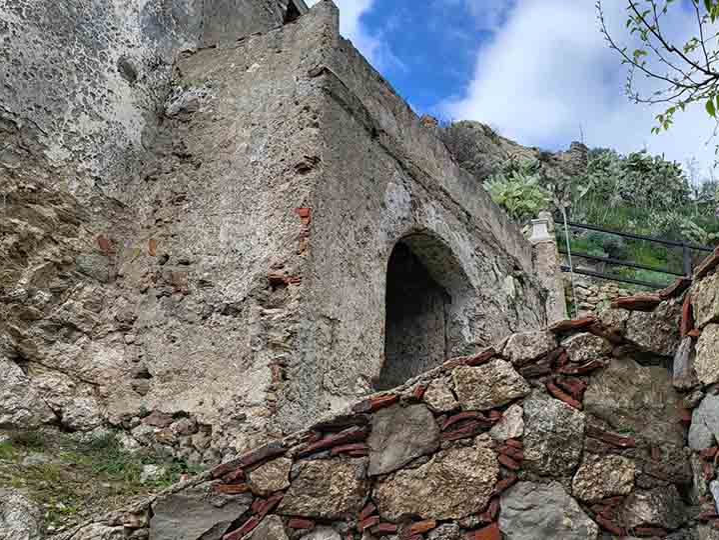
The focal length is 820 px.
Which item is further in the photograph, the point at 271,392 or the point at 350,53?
the point at 350,53

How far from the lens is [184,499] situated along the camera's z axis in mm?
3404

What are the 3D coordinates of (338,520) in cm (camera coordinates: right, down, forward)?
(-8, 98, 320)

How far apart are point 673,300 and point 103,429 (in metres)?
3.34

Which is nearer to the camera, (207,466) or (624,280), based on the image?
(207,466)

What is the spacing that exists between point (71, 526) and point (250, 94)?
3.14 meters

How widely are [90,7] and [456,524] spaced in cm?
455

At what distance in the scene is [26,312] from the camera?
4.95 metres

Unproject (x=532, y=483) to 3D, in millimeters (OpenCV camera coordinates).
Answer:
(633, 779, 2966)

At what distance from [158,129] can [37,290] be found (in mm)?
1599

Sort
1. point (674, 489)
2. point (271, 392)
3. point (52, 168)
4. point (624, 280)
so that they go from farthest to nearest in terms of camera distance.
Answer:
point (624, 280) > point (52, 168) > point (271, 392) > point (674, 489)

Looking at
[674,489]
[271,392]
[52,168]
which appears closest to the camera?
[674,489]

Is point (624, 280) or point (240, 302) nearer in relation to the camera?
point (240, 302)

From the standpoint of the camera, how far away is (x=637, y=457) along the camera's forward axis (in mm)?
2927

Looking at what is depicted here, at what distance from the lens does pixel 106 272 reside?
539cm

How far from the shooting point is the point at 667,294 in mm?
3056

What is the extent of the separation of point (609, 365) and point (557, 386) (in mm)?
210

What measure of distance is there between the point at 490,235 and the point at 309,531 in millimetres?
4714

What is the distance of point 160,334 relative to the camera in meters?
5.12

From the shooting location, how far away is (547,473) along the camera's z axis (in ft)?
9.69

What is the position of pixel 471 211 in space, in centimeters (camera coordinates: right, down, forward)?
(100, -52, 724)

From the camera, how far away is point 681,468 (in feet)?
9.51

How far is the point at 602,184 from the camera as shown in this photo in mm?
22016
